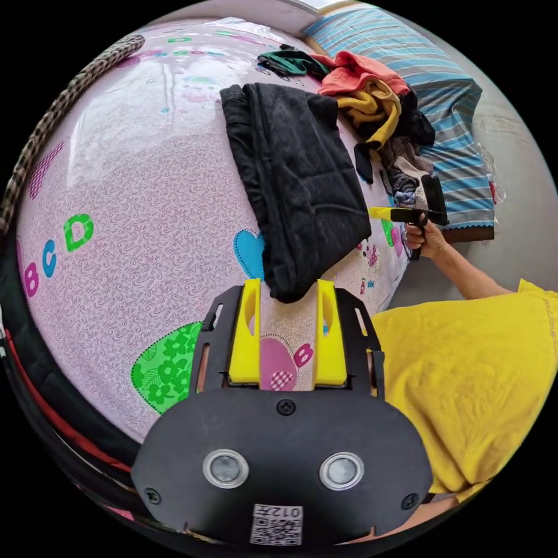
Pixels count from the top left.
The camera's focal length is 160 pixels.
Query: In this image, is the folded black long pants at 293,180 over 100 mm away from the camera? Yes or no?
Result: yes
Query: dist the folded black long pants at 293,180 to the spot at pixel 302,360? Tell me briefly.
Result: Around 285 mm, point to point.
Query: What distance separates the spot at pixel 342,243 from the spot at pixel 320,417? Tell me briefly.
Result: ~266 mm
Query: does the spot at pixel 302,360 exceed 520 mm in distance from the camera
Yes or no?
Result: no
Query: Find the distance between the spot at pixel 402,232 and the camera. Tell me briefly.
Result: Close to 567 mm.
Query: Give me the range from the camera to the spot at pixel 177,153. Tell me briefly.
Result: Maybe 142 mm.
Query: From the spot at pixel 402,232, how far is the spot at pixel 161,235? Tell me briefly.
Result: My estimate is 790 mm.
